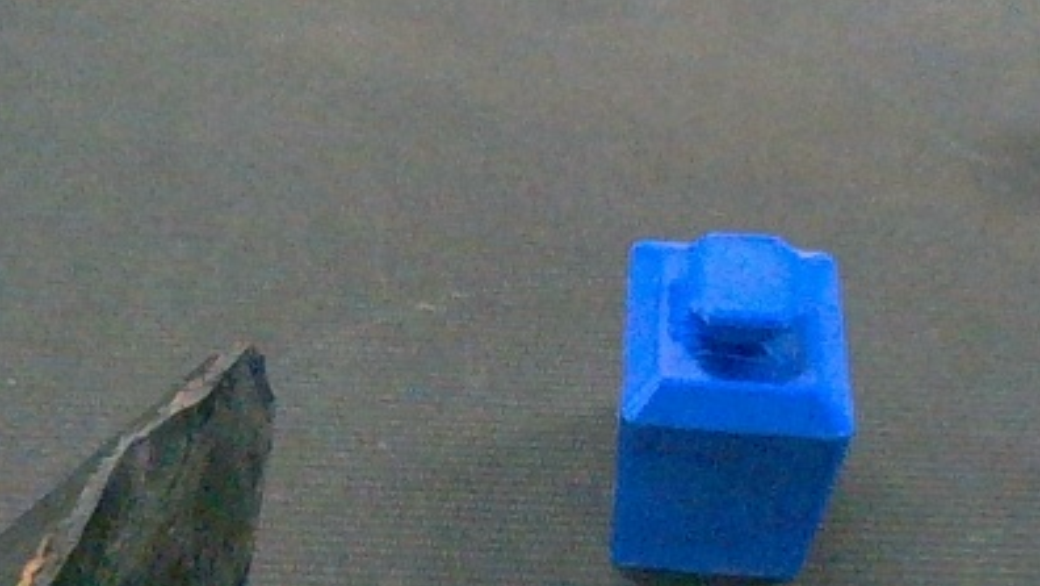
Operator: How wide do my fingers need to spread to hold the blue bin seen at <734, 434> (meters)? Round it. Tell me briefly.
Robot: The blue bin seen at <734, 434> measures 0.04 meters across.
